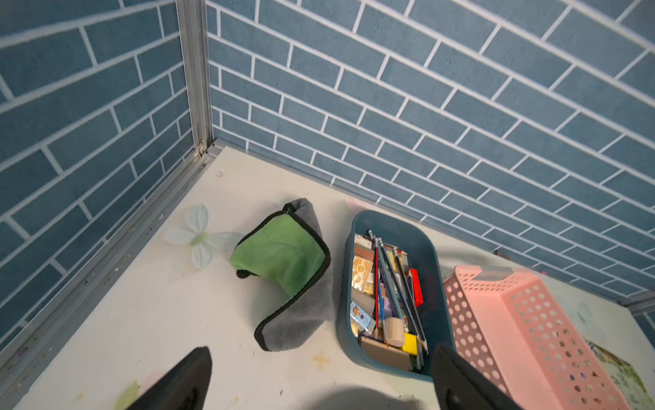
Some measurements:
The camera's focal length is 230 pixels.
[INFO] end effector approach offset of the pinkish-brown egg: No pinkish-brown egg in this image.
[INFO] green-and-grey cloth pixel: (287, 270)
